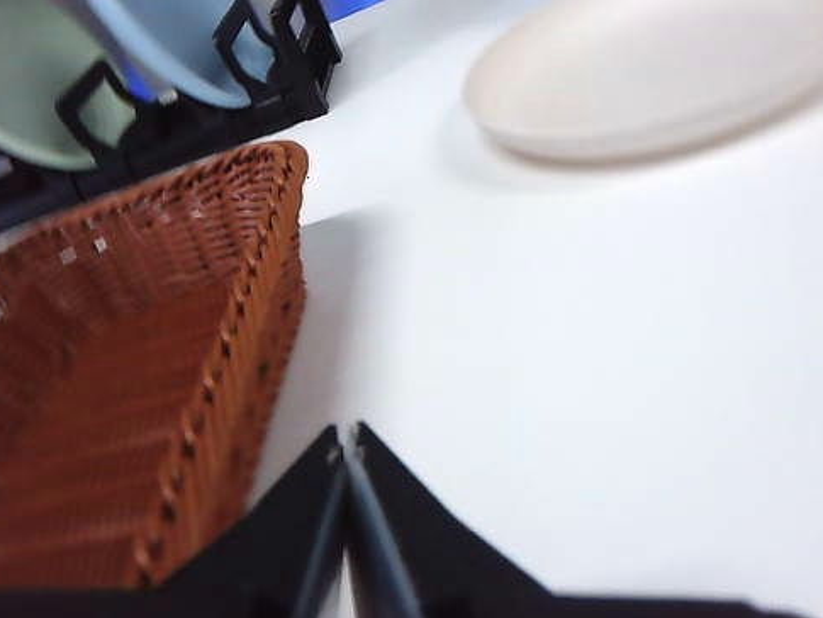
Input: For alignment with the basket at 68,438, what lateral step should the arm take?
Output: Left: 128 millimeters
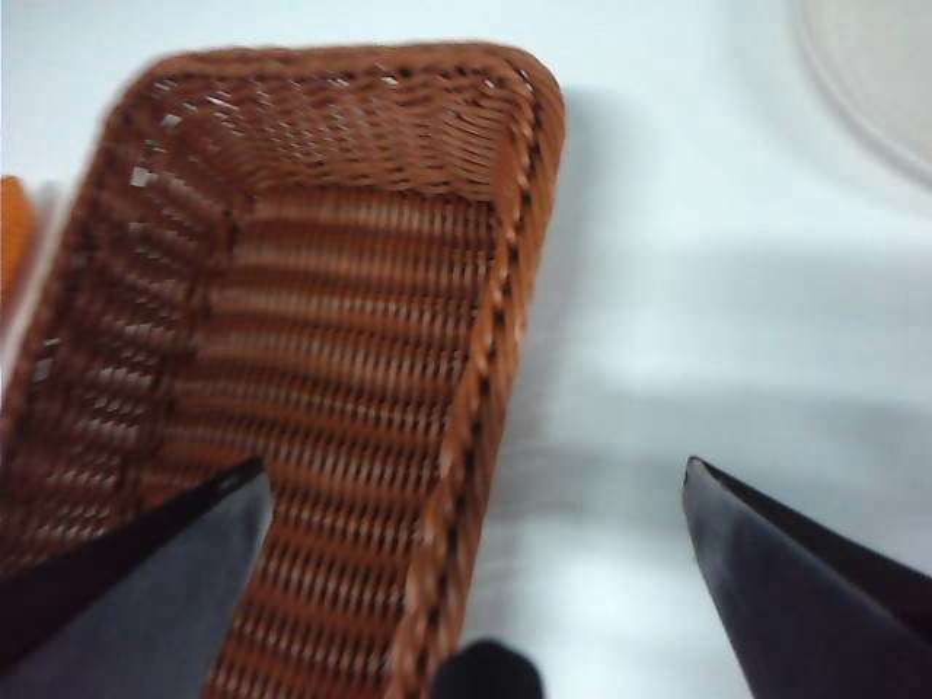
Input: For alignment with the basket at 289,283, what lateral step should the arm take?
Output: Left: 84 millimeters
